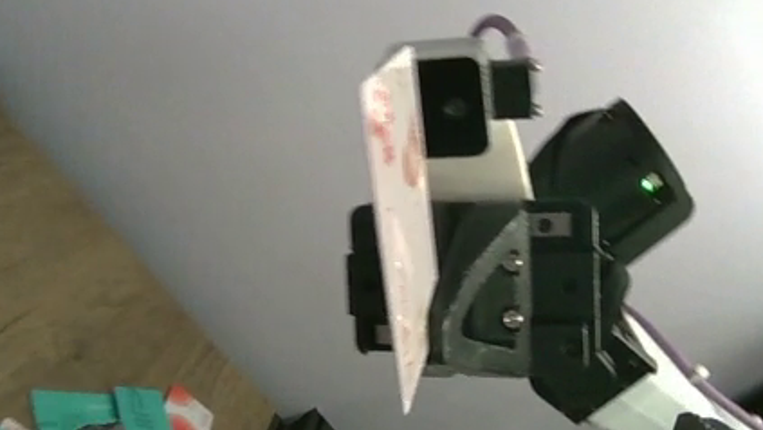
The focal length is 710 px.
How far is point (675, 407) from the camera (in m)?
0.41
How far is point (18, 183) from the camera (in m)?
0.69
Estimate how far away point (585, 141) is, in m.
0.35
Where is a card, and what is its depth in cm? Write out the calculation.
Position in the image: (392, 103)
Edges: (386, 62), (420, 374)
Span in pixels = sqrt((420 - 386)**2 + (374 - 62)**2) = 314 px
Physical span ~ 8.5 cm
Distance = focal length * physical span / span in pixels = 710 * 8.5 / 314 = 19.2 cm
